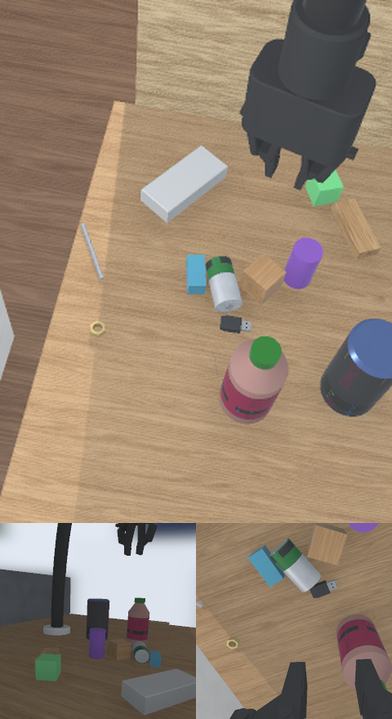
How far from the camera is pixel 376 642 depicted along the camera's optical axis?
0.968 ft

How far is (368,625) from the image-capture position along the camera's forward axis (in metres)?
0.33

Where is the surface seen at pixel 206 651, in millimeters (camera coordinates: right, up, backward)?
(-134, -47, -404)

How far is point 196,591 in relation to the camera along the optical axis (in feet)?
1.16

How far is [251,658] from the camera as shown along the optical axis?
1.335ft

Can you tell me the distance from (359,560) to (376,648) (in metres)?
0.12

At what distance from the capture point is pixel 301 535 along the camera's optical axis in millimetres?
303

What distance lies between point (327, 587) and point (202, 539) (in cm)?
16.7

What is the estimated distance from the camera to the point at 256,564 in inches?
12.01

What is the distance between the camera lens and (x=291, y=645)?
1.278 ft

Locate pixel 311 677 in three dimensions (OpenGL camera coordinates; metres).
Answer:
(0.031, -0.097, -0.421)

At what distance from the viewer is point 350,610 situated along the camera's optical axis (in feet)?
1.15

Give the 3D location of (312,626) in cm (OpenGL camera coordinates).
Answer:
(2.9, -0.8, -36.9)

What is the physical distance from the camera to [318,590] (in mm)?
329
